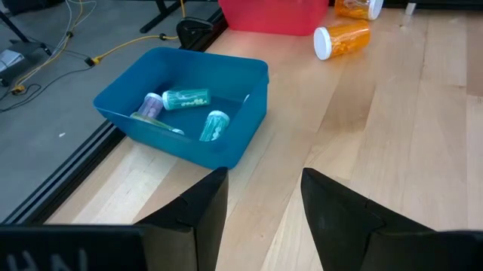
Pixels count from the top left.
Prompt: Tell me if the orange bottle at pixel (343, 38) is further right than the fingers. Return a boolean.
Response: true

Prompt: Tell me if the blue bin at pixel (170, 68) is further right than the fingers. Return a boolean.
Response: false

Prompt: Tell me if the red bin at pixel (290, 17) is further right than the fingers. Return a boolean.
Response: true

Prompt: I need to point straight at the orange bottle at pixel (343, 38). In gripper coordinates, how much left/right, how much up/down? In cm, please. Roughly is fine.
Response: Move 13 cm right and 7 cm up.

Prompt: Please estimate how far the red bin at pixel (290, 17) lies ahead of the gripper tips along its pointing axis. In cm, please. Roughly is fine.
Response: Around 34 cm forward.

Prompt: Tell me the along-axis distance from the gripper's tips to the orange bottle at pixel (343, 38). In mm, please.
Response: 275 mm from the fingertips.

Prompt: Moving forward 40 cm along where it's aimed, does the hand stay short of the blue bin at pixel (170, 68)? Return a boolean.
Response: false

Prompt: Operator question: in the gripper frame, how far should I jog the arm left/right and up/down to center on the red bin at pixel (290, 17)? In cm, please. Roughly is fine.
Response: Shift 7 cm right and 10 cm up.

